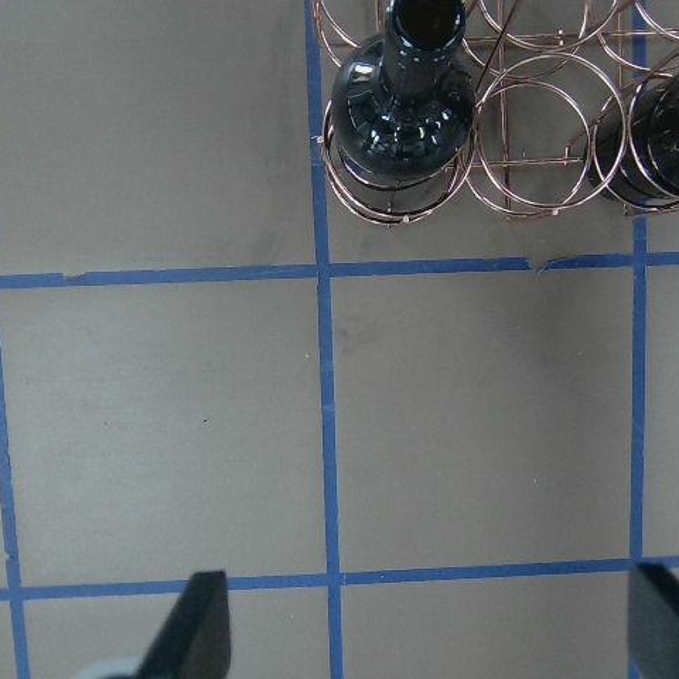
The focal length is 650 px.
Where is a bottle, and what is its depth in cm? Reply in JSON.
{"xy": [402, 92], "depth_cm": 27.6}
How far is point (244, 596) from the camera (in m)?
0.508
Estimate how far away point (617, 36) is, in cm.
47.4
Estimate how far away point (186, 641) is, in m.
0.114
